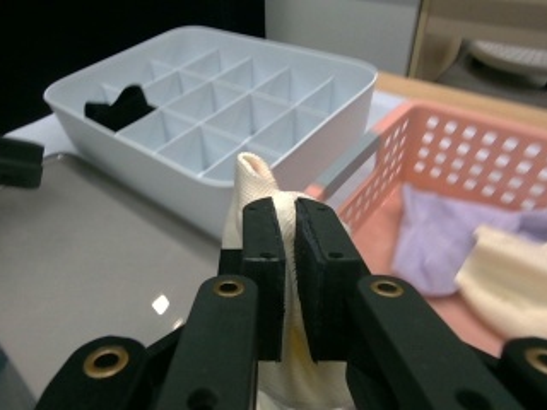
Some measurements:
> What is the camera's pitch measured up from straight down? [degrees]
48
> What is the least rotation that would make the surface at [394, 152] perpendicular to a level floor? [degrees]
4
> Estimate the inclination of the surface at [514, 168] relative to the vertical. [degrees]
2
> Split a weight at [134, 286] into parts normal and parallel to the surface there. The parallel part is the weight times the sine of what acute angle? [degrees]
0
